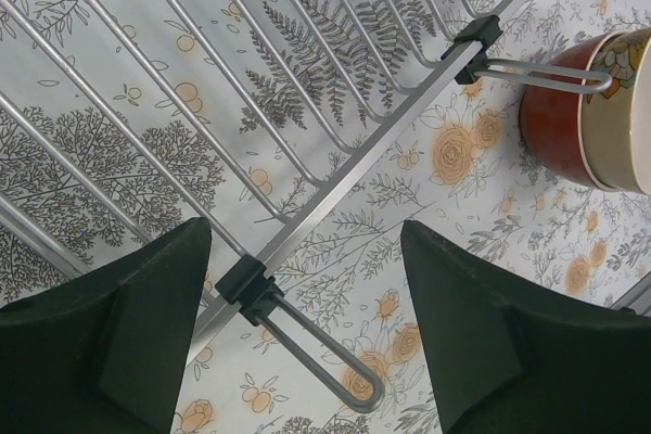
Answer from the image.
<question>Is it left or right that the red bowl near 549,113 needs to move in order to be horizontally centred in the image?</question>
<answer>left</answer>
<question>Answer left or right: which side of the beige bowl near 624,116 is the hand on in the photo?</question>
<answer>left</answer>
